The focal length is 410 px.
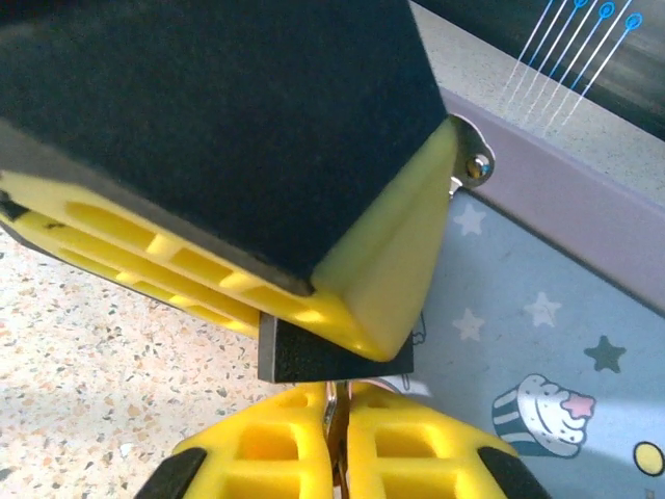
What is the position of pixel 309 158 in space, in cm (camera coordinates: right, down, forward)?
(-0.3, -1.0, 4.2)

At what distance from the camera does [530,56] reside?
59.8cm

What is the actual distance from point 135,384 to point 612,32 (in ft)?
2.15

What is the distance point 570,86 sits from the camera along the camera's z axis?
0.57 metres

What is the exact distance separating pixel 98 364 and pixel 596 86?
651mm

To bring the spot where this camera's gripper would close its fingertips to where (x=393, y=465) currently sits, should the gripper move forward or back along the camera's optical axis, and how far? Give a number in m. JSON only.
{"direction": "back", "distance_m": 0.033}

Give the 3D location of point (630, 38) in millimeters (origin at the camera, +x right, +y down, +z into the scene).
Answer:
(370, -269, 504)

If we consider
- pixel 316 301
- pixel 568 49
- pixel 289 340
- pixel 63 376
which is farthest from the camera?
pixel 568 49

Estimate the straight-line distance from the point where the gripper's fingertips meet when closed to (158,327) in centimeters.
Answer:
11.6

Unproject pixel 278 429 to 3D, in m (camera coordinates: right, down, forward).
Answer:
(-0.010, 0.031, 0.072)

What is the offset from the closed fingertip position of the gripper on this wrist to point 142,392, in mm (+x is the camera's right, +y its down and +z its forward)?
(-76, 20, 65)

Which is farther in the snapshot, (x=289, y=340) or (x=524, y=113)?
(x=524, y=113)

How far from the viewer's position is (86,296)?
0.595 ft

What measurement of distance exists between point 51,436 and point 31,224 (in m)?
0.12

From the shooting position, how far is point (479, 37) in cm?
65.1

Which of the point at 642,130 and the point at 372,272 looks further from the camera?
the point at 642,130

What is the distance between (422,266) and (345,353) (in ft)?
0.07

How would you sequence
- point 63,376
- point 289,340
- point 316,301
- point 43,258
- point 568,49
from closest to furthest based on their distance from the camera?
point 316,301, point 289,340, point 63,376, point 43,258, point 568,49

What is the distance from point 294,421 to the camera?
7.2 cm

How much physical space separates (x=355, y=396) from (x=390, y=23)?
0.07 metres

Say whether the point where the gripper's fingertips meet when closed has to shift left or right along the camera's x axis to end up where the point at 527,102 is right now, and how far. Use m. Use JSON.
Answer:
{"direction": "right", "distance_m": 0.222}

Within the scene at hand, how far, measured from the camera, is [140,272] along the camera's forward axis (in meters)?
0.06

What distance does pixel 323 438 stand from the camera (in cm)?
6.8

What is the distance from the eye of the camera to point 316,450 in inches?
2.49

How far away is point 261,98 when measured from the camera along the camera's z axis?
0.129 ft

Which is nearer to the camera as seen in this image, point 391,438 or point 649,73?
point 391,438

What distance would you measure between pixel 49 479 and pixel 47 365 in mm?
44
